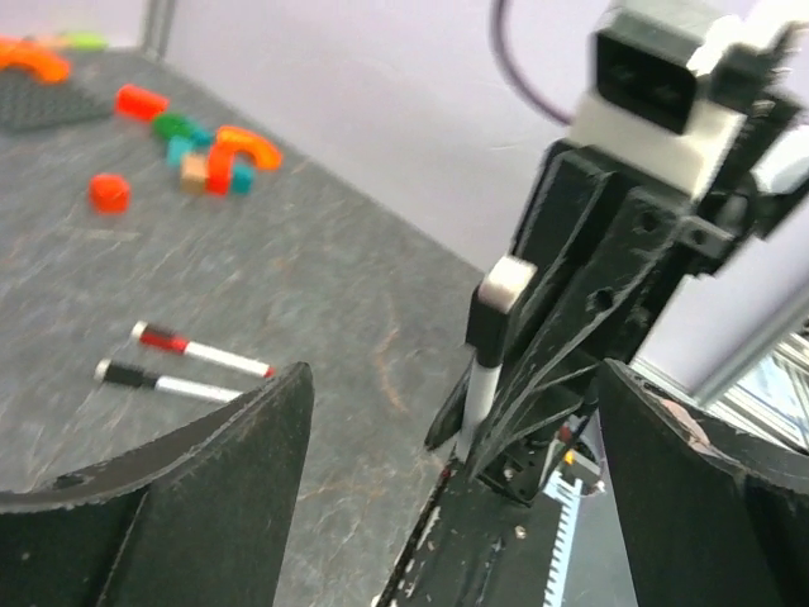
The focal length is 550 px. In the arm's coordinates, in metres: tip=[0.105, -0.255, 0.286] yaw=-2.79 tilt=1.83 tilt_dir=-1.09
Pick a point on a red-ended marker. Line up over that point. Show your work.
Red-ended marker: at (152, 336)
Spot straight below the gripper: below the picture
Offset right in the picture ≈ -0.147 m
Offset up in the picture ≈ 0.236 m
Picture right, in the arm's axes = (cos(yaw), sin(yaw)) = (cos(-2.79), sin(-2.79)) = (-0.939, -0.344)
Picture up, in the arm's axes = (-sin(yaw), cos(yaw)) = (0.344, -0.939)
Move = offset right × picture right + offset up × picture up = -0.147 × (-0.939, -0.344) + 0.236 × (0.344, -0.939) = (0.219, -0.171) m
New position = tip + move = (0.105, -0.255) + (0.219, -0.171) = (0.324, -0.426) m
Length of the move = √(0.219² + (-0.171)²) = 0.278 m
Lined up before the move (within 0.02 m)? 0.278 ≥ 0.02, so no
